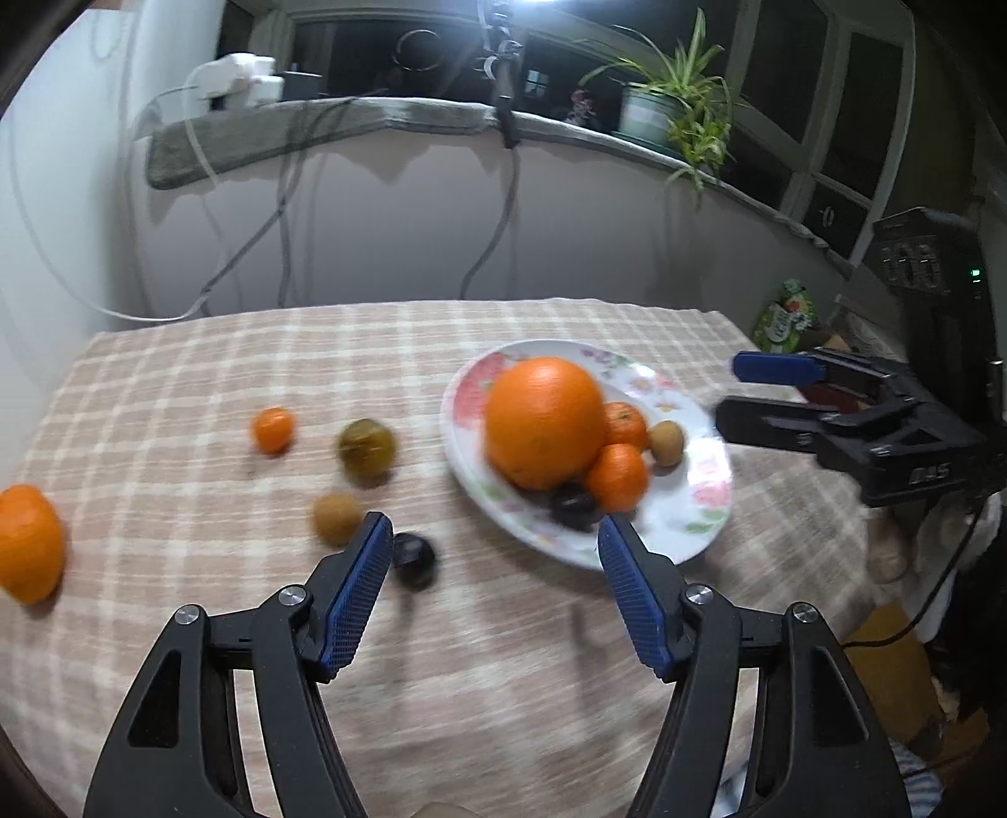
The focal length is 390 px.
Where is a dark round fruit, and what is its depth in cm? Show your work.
Pixel: (571, 504)
Edges: (559, 522), (589, 494)
Apparent span = √((589 − 559)² + (522 − 494)²) = 41 px
True span ≈ 2.0 cm
Distance = focal length × true span / apparent span = 390 × 2.0 / 41 = 19.0 cm
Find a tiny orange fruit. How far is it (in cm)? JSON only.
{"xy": [617, 481], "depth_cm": 18.6}
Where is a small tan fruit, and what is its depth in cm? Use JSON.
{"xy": [666, 438], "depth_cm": 22.1}
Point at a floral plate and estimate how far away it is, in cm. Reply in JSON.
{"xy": [683, 509], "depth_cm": 19.8}
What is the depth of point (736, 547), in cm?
20.6
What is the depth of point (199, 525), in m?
0.155
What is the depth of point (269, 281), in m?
0.425
